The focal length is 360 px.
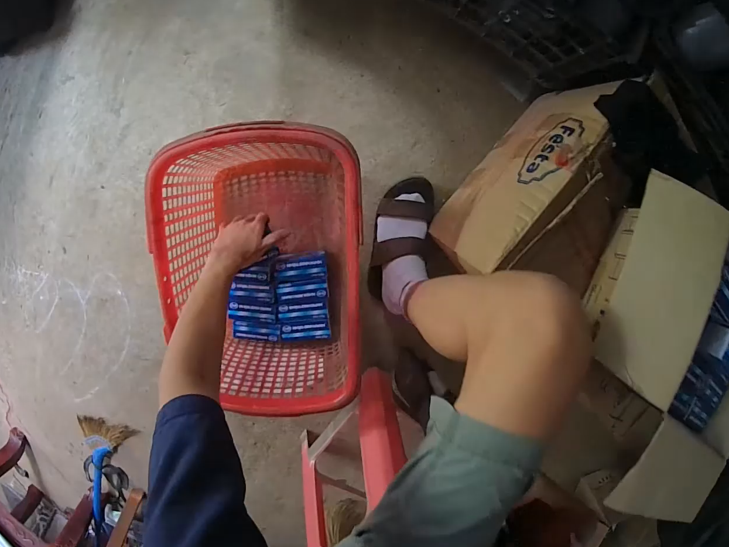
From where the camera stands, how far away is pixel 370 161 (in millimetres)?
695

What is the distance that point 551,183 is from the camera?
0.394m

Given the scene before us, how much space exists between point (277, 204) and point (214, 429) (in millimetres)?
521

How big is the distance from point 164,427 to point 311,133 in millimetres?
387

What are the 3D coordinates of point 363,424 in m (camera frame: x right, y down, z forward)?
(0.000, 0.281, 0.628)

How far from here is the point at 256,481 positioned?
0.893 meters

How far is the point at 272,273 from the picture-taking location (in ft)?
2.180

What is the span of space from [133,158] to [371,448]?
2.464 ft

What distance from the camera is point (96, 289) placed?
0.719m

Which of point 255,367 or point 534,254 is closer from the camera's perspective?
point 534,254

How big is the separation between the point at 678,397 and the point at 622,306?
0.374 ft

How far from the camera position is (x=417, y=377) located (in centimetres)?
74.7

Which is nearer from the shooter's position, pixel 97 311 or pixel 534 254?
pixel 534 254

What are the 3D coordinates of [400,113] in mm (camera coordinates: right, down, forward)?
(75, -322, 667)

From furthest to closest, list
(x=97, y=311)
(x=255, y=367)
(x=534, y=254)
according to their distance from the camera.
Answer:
(x=97, y=311), (x=255, y=367), (x=534, y=254)

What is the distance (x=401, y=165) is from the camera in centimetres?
69.5

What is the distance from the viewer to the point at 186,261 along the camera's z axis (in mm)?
565

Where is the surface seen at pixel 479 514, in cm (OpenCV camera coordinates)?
(10.2, 20.3, 24.5)

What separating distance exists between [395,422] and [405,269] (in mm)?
297

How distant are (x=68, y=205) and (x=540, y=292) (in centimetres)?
96.1

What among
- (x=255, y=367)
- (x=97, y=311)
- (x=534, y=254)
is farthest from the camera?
(x=97, y=311)

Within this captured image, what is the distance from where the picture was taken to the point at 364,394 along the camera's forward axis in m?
0.704
